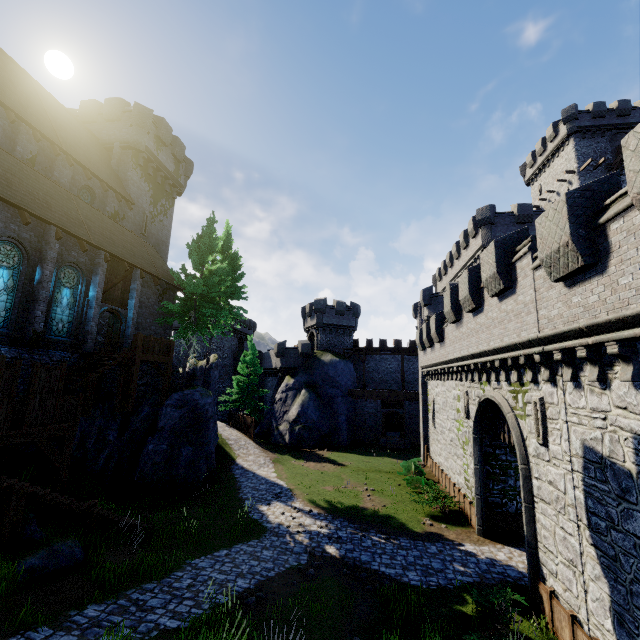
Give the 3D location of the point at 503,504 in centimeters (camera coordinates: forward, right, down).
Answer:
(1528, 876, 881)

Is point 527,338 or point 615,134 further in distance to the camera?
point 615,134

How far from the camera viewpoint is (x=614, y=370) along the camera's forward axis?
730 cm

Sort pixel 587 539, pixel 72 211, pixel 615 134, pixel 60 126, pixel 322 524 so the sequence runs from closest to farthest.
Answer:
pixel 587 539 < pixel 322 524 < pixel 72 211 < pixel 60 126 < pixel 615 134

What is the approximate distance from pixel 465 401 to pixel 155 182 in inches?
1174

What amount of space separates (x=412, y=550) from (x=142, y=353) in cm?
1630

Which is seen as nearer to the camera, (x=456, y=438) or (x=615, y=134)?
(x=456, y=438)

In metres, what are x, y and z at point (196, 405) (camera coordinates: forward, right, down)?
(20.12, -7.77, 5.38)

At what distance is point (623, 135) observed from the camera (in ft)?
119

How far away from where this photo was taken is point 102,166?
2319 centimetres

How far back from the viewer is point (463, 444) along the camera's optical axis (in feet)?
59.2

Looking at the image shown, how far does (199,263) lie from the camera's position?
2388 centimetres

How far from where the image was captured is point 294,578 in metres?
10.9

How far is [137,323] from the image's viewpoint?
21672 millimetres

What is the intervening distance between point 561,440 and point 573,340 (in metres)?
3.12

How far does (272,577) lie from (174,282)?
19.3 m

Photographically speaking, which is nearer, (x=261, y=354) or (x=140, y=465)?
(x=140, y=465)

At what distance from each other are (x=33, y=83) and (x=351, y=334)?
36.7 metres

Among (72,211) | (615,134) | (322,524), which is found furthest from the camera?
(615,134)

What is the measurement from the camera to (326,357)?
39.8 meters

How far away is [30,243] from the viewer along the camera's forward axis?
1467 centimetres

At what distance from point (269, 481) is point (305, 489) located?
2902 millimetres

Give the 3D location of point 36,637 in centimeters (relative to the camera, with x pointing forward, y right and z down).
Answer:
(655, -580, 650)
